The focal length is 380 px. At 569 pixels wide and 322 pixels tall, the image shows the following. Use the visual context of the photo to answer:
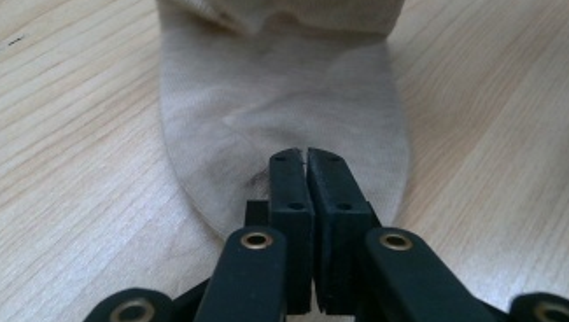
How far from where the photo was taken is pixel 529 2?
0.172 metres

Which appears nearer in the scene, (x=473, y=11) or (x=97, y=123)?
(x=97, y=123)

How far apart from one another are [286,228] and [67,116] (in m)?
0.095

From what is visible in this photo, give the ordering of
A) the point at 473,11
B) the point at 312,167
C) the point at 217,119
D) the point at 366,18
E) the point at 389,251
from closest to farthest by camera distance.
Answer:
the point at 389,251, the point at 312,167, the point at 217,119, the point at 366,18, the point at 473,11

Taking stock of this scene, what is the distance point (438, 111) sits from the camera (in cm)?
13.9

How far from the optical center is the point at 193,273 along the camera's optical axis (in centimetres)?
10.5

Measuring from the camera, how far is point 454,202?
4.78 inches

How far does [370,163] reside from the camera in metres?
0.107

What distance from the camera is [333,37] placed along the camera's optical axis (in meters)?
0.140

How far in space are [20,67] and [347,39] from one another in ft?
0.398

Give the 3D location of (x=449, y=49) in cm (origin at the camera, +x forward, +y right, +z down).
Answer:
(15.4, 6.5, -4.4)

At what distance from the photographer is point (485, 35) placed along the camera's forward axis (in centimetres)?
15.9

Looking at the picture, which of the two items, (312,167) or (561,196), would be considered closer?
(312,167)

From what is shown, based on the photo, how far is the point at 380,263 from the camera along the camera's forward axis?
2.53 inches

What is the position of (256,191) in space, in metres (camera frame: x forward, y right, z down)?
(0.098, -0.007, 0.008)

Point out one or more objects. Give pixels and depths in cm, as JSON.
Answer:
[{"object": "sock", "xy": [280, 116], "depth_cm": 11.4}]

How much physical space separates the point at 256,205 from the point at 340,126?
4.1 cm

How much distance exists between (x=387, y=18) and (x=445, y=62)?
31 mm
